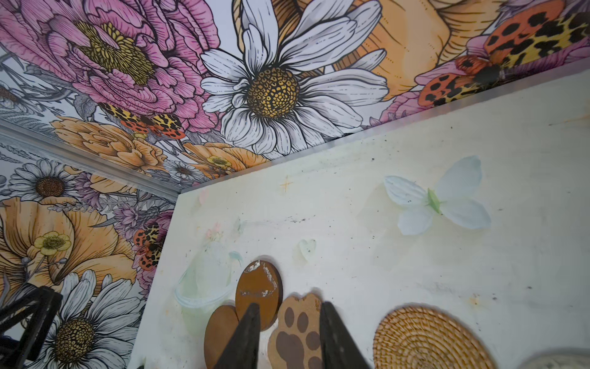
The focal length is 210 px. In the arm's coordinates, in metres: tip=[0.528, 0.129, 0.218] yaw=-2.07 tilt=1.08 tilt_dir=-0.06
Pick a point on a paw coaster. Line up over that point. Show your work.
Paw coaster: pixel (300, 332)
Going straight down, the gripper lands at: (400, 306)
Gap right in the image ≈ -0.139 m
Gap up in the image ≈ -0.034 m
Image right, in the arm's axes = (cos(yaw), sin(yaw)) = (cos(-2.07), sin(-2.07)) = (-0.479, -0.878)
Image up, in the arm's axes = (-sin(yaw), cos(yaw)) = (0.878, -0.479)
Move = gap right × image right + gap up × image up = -0.139 × (-0.479, -0.878) + (-0.034) × (0.878, -0.479) = (0.037, 0.138) m
New position = tip + move = (0.528, 0.129) + (0.037, 0.138) = (0.565, 0.267) m
Distance to move = √(0.037² + 0.138²) = 0.143 m
Lined up already (within 0.02 m)? 0.143 ≥ 0.02, so no
